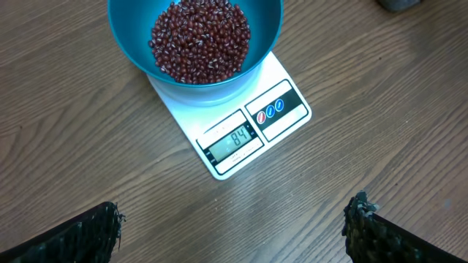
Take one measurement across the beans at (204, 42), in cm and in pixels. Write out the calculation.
Real span: about 11.8 cm
Edge pixels: (148, 42), (248, 42)
Span in pixels = 248 - 148 = 100 px
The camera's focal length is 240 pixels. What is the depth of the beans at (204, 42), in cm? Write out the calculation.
Depth = focal length * real span / span in pixels = 240 * 11.8 / 100 = 28.3 cm
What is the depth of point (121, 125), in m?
0.304
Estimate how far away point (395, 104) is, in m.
0.335
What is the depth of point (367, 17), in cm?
35.4
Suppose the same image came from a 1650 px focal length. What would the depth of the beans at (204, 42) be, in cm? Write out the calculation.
Depth = focal length * real span / span in pixels = 1650 * 11.8 / 100 = 194.7 cm
